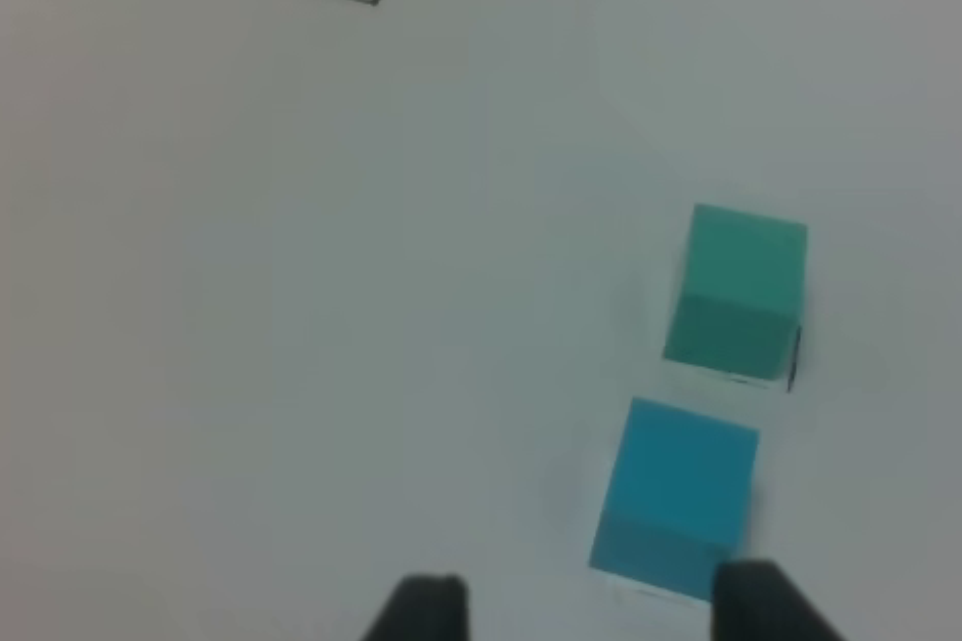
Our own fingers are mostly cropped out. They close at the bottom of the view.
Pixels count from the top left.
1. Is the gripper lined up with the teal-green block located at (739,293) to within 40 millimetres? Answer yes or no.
no
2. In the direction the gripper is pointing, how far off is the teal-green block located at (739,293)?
278 millimetres
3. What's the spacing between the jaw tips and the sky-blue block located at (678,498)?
237 millimetres
